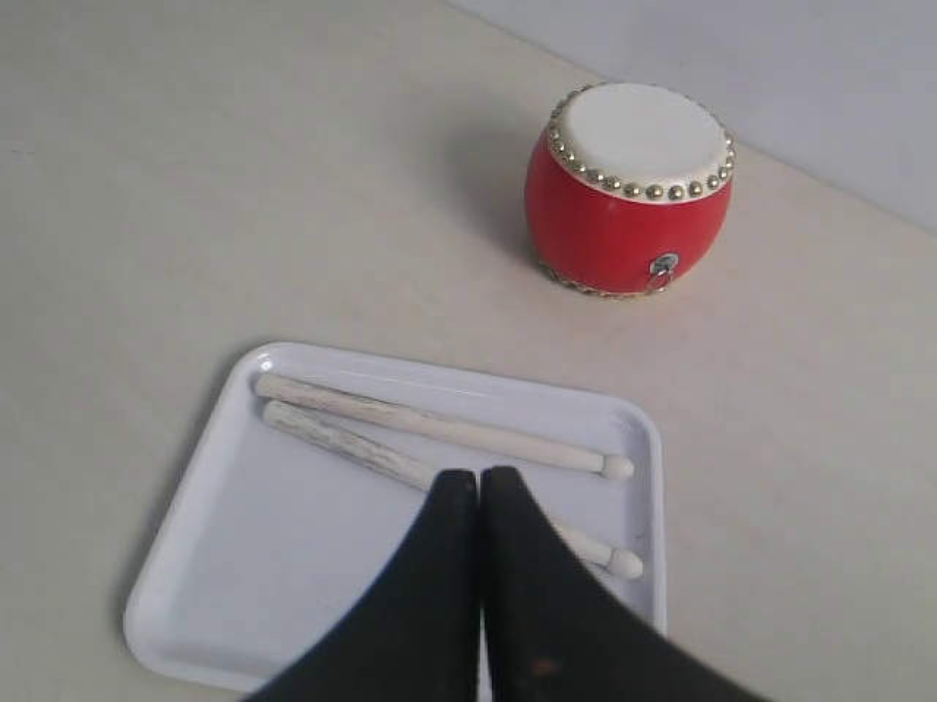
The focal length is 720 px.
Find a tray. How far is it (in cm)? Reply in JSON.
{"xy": [278, 530], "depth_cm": 38.9}
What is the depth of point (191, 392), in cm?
44.0
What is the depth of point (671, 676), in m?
0.063
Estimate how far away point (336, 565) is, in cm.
37.9
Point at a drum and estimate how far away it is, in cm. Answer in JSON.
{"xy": [633, 161], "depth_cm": 44.5}
